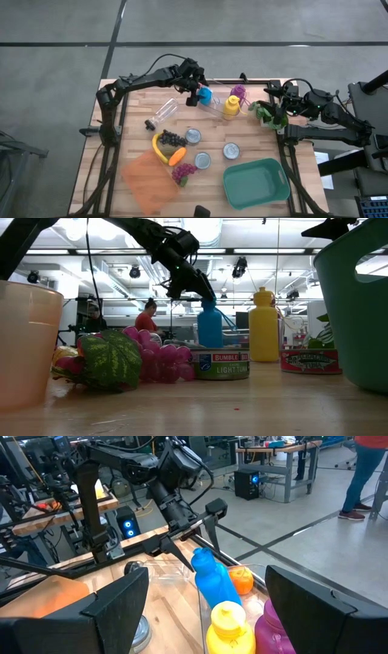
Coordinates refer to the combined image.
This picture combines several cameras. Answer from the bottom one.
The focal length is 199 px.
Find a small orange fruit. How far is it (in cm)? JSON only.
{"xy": [242, 579], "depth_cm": 52.3}
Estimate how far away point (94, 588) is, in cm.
66.4
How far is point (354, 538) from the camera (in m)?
2.205
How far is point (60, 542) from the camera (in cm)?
205.1
